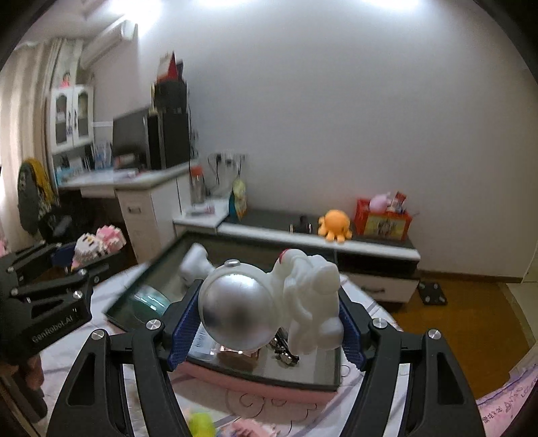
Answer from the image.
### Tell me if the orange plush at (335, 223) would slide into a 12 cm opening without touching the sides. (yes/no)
No.

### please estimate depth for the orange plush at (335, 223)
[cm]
Around 103.0 cm.

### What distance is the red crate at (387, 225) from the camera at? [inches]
Around 40.7 in.

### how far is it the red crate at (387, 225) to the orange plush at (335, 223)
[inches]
Around 13.2 in.

